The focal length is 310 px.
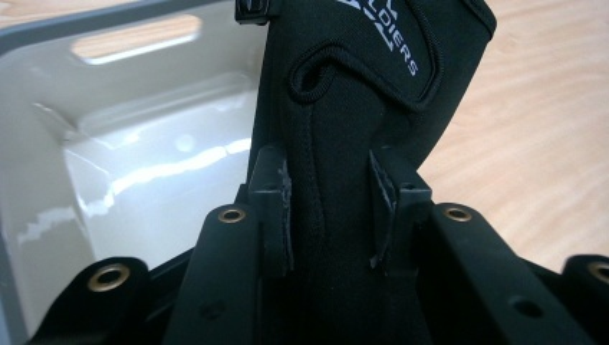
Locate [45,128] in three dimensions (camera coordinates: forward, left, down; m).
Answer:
(0.225, 0.189, -0.032)

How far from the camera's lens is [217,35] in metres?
0.24

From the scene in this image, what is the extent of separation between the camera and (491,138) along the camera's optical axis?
0.32m

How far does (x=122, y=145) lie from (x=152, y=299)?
22.7 cm

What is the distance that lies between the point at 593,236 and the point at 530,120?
0.427 ft

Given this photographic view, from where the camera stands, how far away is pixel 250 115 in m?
0.28

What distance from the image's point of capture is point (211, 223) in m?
0.07

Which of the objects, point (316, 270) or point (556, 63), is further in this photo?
point (556, 63)

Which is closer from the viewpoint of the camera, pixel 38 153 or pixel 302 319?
pixel 302 319

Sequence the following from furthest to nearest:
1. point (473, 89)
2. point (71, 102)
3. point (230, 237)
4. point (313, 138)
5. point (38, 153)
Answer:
point (473, 89) → point (71, 102) → point (38, 153) → point (313, 138) → point (230, 237)

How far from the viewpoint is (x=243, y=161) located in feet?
0.87

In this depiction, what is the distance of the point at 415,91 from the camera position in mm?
102

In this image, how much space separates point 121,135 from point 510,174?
1.188 ft

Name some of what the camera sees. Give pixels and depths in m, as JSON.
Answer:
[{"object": "bin", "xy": [129, 166], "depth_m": 0.248}, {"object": "sleeve", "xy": [345, 144], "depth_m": 0.093}]

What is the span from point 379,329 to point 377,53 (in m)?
0.08

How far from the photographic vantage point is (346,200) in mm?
93

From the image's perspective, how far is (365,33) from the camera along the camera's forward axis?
0.302 ft

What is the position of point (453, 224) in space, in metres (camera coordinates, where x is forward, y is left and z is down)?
(0.069, -0.033, 0.012)
